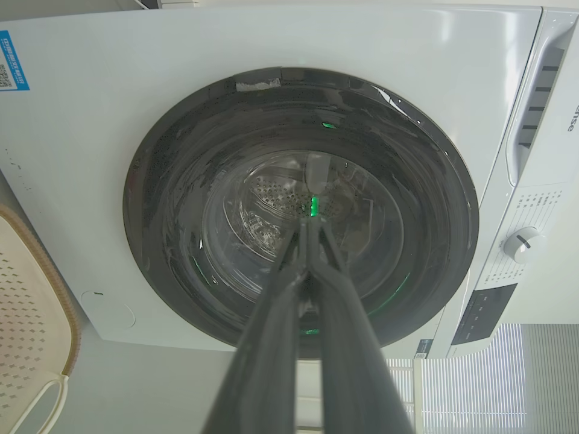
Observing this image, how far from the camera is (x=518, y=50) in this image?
290mm

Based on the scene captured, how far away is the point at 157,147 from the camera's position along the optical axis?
0.376 meters

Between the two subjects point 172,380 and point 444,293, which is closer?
point 444,293

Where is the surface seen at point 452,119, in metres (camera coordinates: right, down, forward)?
(0.193, -0.116, 0.334)

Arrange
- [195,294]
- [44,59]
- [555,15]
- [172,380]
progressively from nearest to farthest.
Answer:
1. [555,15]
2. [44,59]
3. [195,294]
4. [172,380]

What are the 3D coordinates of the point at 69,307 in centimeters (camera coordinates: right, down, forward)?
(-32.1, 13.3, 45.5)

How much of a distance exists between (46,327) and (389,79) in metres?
0.595

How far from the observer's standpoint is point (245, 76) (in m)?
0.313

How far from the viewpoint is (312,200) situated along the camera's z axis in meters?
0.467

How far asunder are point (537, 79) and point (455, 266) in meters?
0.262

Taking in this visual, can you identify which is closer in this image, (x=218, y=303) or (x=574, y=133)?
(x=574, y=133)

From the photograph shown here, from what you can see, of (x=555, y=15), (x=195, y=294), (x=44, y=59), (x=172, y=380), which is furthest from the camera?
(x=172, y=380)

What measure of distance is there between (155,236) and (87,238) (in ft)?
0.528

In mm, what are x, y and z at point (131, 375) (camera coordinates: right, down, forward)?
(-417, 420, 816)

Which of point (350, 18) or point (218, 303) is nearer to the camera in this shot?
point (350, 18)

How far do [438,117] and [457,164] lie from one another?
6.2 cm

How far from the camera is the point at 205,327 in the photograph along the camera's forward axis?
0.545m

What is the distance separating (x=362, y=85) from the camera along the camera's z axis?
310mm

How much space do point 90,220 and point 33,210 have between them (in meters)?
0.101

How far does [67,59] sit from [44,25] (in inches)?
1.65

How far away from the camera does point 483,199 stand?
39.1cm

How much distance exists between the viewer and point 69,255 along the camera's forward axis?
558 millimetres

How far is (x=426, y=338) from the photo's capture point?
0.571 metres
